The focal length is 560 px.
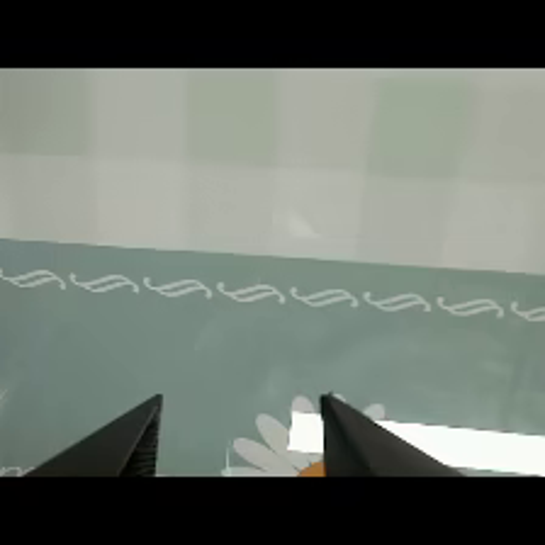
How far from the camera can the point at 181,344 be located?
0.295m

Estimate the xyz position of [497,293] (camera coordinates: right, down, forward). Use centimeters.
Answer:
(13.1, -0.5, 28.2)

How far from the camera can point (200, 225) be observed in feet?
0.879

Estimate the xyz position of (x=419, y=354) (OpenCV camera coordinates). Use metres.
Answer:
(0.097, 0.027, 0.296)

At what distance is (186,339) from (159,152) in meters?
0.097

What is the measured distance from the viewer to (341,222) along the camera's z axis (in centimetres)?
26.7

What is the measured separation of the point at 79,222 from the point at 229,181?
7.5cm

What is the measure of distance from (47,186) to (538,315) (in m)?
0.252

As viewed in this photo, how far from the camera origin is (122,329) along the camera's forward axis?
0.292 metres

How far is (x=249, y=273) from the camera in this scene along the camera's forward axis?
10.95 inches

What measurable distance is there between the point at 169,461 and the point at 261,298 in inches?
4.58

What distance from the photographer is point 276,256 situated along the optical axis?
27.4 centimetres

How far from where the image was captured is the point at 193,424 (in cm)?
31.6

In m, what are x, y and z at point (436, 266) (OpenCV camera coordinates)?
(0.099, -0.018, 0.276)

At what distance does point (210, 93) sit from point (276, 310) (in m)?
0.109

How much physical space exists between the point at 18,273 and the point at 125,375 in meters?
0.077

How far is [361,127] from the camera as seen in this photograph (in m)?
0.249

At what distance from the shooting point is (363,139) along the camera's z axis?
251mm
